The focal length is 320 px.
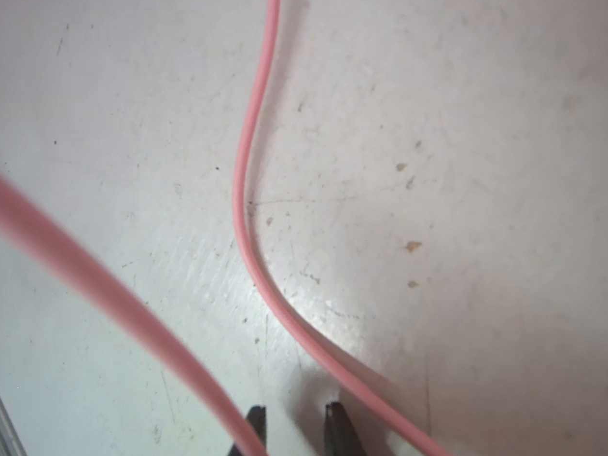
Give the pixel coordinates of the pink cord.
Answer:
(131,309)

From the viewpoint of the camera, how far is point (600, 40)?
7.2 centimetres

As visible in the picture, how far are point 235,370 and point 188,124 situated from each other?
0.091 metres

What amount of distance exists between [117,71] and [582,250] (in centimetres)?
18.6

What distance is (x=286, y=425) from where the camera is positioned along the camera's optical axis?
4.12 inches

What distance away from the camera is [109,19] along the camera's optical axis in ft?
0.522

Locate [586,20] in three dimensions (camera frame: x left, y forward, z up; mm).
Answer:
(-61, 73, 42)

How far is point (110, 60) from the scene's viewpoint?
0.158 m

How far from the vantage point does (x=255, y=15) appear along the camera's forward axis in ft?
0.380

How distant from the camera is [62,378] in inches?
6.79

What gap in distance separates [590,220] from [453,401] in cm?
5.0

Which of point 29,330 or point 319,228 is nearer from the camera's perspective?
point 319,228

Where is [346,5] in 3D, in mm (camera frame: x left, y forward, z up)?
(-13, 99, 62)

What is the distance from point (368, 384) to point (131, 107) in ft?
0.481

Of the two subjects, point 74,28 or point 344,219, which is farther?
point 74,28

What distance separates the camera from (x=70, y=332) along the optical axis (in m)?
0.170

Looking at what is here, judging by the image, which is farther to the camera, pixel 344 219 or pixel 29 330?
pixel 29 330

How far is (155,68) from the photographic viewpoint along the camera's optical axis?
5.57 inches
